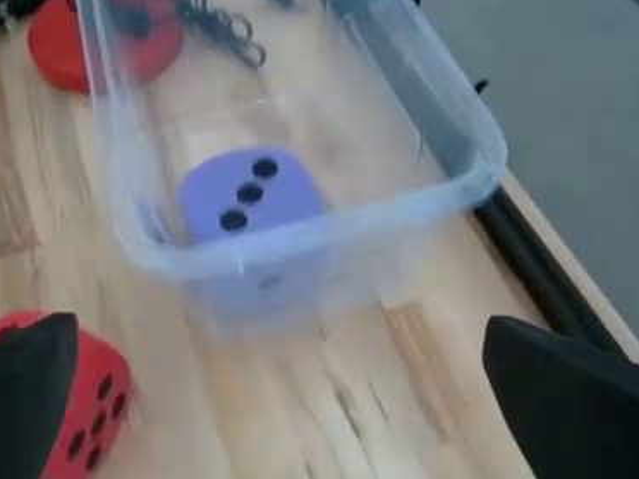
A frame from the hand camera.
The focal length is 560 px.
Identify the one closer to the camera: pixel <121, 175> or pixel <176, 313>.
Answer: pixel <121, 175>
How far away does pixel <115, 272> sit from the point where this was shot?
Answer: 15.8in
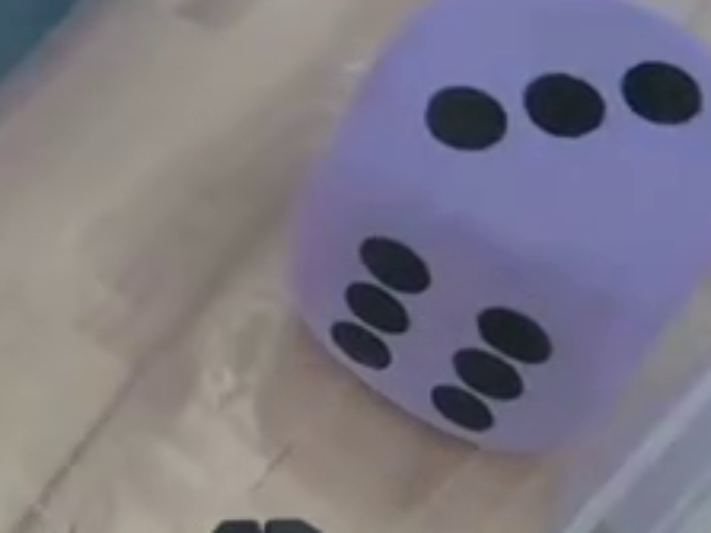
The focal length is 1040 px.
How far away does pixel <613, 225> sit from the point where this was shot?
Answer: 8.3in
